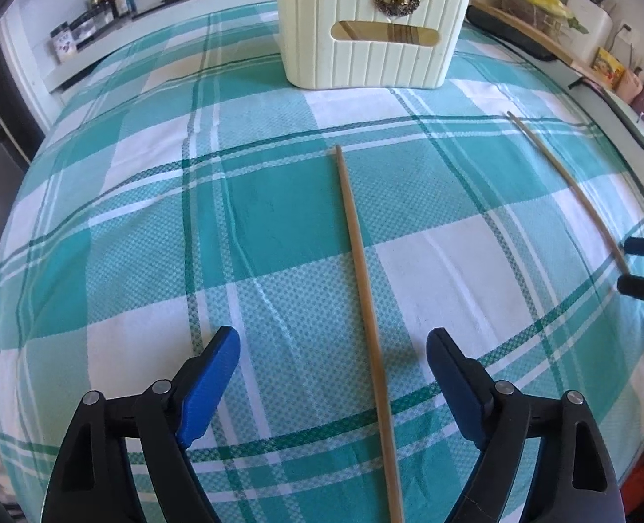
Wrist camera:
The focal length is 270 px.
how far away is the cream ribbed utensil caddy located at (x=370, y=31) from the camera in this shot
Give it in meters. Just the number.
0.156
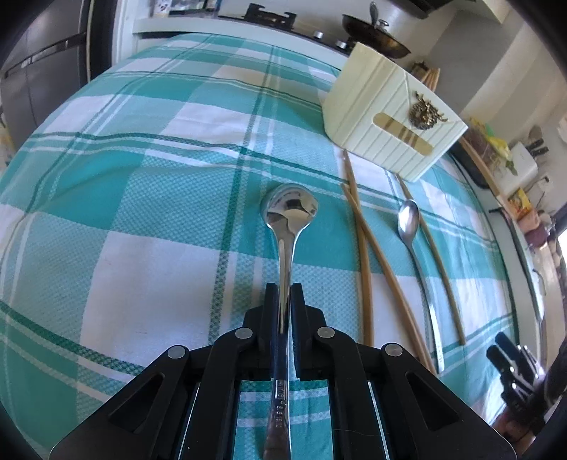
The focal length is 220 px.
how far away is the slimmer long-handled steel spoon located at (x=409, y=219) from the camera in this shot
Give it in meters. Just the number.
0.190
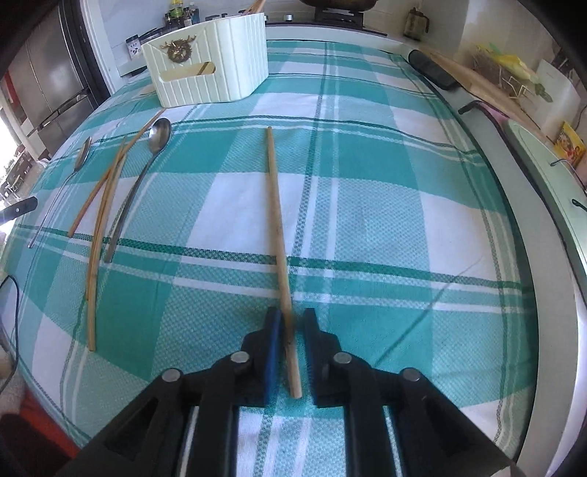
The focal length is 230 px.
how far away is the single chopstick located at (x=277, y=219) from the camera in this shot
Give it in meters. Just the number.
0.159
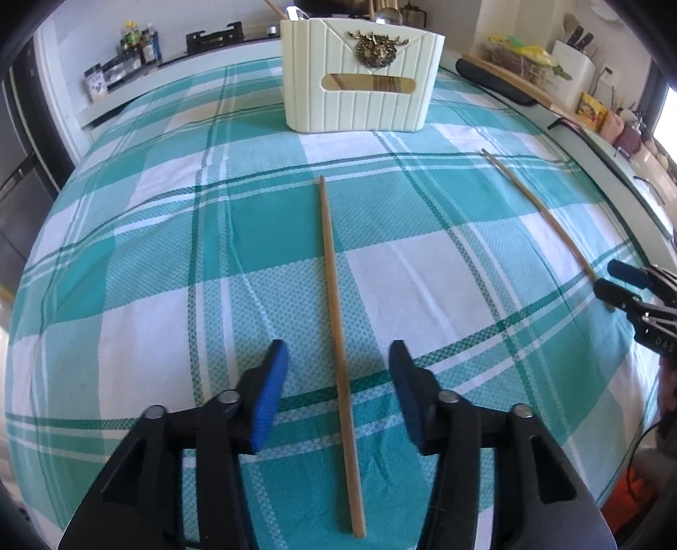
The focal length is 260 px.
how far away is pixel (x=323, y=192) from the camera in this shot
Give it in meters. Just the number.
0.186
